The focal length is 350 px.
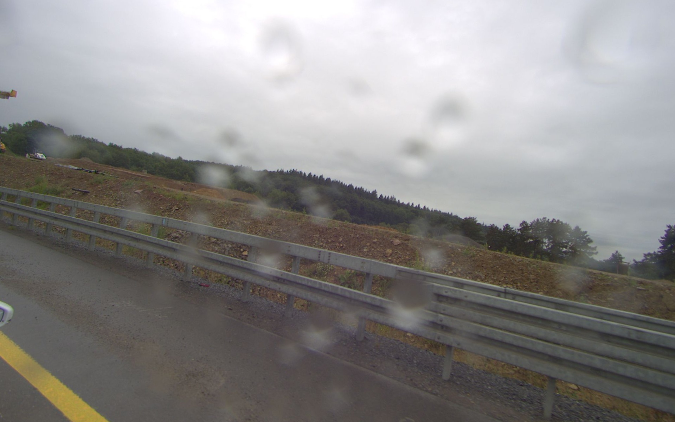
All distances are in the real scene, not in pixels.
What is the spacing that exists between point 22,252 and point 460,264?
11.5 metres

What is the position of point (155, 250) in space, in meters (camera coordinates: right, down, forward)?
(-3.64, 0.57, 6.88)

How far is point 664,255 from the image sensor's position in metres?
65.8

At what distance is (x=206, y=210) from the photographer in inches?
696

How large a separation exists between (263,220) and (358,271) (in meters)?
12.0

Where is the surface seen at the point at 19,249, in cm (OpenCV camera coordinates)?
(-696, 61, 756)

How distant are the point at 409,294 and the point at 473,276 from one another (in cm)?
208

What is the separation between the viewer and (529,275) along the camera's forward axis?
1055cm

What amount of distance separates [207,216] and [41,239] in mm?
7688

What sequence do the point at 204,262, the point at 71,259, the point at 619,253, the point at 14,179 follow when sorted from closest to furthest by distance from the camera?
the point at 204,262 → the point at 71,259 → the point at 14,179 → the point at 619,253

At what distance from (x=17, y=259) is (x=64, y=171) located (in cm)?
2873

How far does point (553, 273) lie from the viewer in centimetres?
1047

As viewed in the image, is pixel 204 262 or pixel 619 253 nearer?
pixel 204 262

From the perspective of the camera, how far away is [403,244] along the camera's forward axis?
12785mm

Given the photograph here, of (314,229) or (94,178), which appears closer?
(314,229)

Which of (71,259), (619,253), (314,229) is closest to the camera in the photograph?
(71,259)

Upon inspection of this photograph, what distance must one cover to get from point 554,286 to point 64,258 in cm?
1236

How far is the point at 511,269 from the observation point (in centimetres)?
1089

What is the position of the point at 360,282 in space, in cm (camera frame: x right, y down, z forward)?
(62, 176, 1021)

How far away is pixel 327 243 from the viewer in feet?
44.3

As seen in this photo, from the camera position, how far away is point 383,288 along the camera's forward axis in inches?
424

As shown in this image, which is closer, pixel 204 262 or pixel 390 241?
pixel 204 262

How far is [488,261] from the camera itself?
11327 mm
